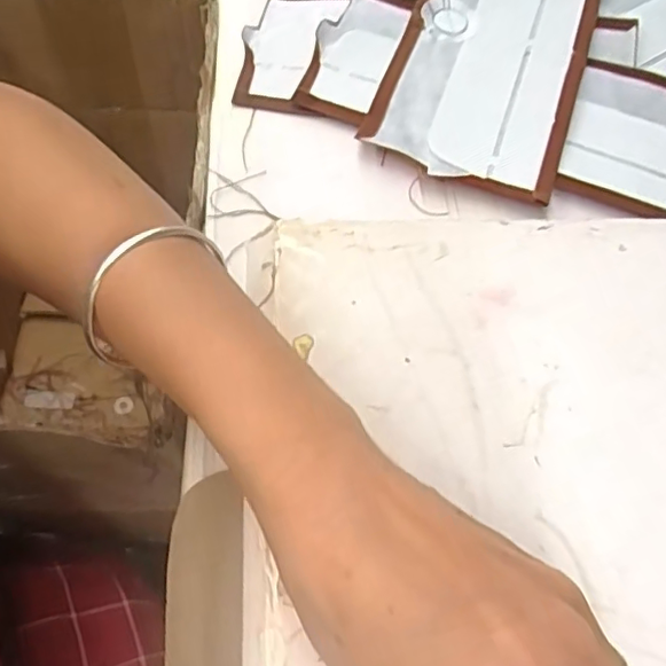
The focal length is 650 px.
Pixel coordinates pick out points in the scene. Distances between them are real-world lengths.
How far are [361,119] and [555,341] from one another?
0.542 feet

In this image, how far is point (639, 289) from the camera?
31.0 cm

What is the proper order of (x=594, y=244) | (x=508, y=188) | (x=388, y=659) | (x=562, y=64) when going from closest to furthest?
(x=388, y=659) → (x=594, y=244) → (x=508, y=188) → (x=562, y=64)

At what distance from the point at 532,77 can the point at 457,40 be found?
0.05 metres

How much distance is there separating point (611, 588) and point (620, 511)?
0.03 meters

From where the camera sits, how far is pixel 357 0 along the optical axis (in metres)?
0.41

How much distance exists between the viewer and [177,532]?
258 millimetres

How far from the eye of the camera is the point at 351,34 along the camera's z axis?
39.1 centimetres

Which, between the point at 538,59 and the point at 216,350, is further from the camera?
the point at 538,59

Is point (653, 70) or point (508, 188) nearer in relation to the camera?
point (508, 188)

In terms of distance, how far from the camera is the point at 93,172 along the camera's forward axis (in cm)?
24.6

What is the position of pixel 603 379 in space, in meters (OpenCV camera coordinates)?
(0.114, 0.020, 0.285)

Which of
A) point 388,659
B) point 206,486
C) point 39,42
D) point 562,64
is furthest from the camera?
point 39,42

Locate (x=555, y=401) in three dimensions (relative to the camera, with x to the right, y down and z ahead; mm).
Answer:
(92, 29, 280)

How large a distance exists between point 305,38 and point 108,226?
218 millimetres

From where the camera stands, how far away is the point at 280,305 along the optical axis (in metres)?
0.28

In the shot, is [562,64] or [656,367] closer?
[656,367]

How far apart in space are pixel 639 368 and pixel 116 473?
276 millimetres

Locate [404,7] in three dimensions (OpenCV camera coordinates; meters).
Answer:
(0.044, -0.204, 0.409)

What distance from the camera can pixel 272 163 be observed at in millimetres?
356

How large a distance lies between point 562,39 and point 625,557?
0.30m

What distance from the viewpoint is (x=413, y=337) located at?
0.29m

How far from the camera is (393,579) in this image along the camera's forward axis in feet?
0.58
